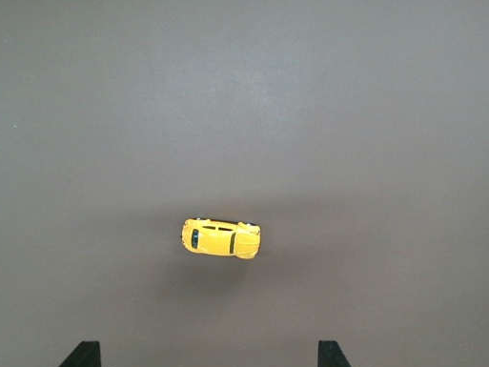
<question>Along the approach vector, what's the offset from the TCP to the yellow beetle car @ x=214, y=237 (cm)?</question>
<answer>31.6 centimeters.</answer>
